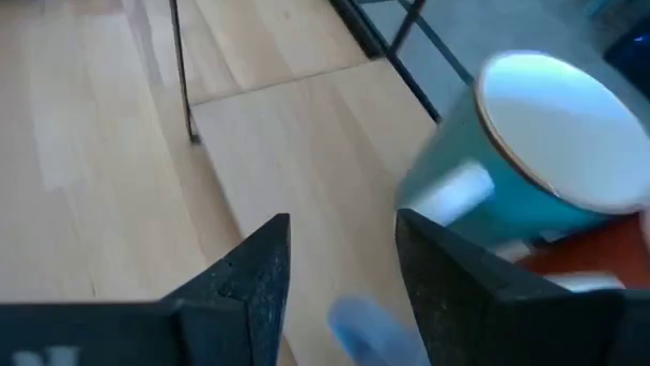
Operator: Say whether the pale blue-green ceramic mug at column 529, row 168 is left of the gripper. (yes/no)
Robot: No
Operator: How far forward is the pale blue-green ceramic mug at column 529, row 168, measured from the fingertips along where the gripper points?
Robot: Something like 4.5 centimetres.
